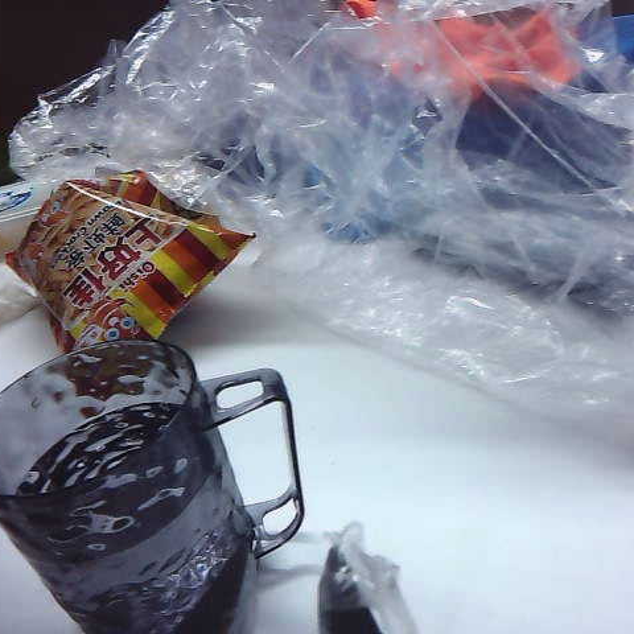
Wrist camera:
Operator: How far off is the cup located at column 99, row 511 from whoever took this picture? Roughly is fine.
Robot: I'd estimate 175 millimetres.
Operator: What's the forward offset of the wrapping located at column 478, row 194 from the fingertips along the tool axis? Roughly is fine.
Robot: 284 millimetres from the fingertips.
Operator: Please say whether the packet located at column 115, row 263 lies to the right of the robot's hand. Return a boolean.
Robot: False
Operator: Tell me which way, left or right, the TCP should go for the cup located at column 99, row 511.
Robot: It's left for the cup located at column 99, row 511.
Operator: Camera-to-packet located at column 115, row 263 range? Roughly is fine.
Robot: The depth is 393 millimetres.
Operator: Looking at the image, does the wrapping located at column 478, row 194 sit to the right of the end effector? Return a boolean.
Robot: True
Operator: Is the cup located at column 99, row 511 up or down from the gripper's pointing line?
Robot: For pointing at the cup located at column 99, row 511, the required vertical shift in the end effector's frame is down.
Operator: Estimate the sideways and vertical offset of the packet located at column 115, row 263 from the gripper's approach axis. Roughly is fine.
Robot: The sideways and vertical offset from the gripper's axis to the packet located at column 115, row 263 is 148 millimetres to the left and 95 millimetres down.
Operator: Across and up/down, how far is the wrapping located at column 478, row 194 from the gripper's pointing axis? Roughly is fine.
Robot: It's 82 millimetres to the right and 45 millimetres down in the gripper's frame.
